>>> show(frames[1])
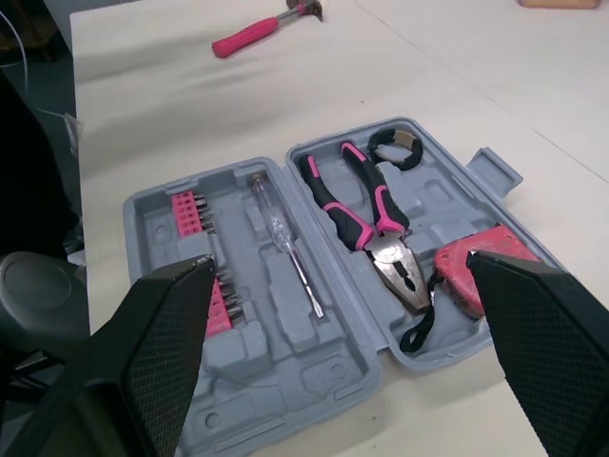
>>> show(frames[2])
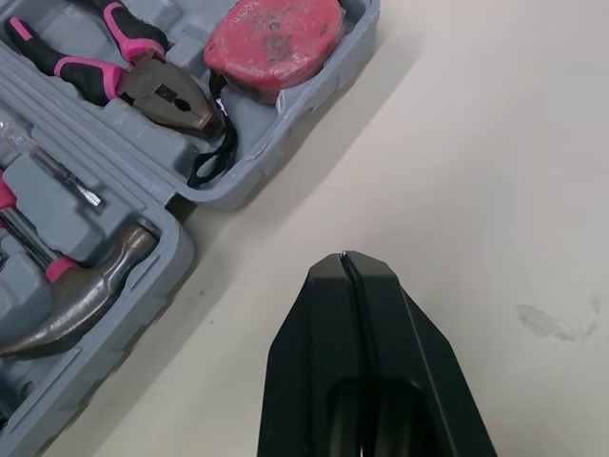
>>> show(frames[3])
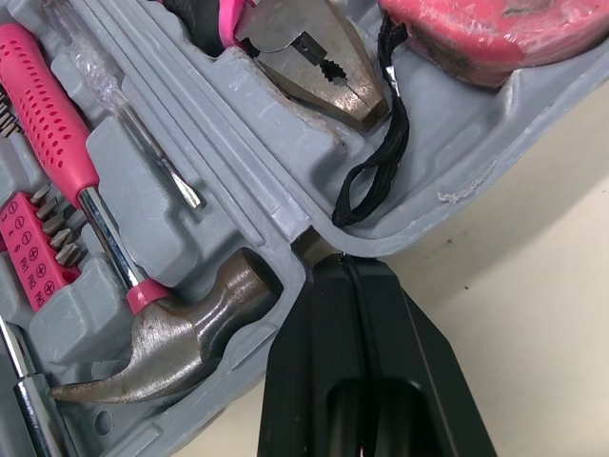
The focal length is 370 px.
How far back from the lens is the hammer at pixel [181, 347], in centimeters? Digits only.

10.5

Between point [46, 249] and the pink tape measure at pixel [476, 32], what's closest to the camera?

pink tape measure at pixel [476, 32]

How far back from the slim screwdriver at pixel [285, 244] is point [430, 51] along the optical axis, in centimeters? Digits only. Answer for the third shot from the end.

20.0

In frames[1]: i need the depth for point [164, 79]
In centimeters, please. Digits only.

43.9

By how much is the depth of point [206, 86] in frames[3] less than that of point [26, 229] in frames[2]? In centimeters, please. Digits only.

4.5

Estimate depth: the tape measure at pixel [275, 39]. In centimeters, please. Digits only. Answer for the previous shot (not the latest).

15.8

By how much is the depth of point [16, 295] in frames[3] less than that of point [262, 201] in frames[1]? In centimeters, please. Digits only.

15.1

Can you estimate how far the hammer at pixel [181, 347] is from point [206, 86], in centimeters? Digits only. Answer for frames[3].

8.0

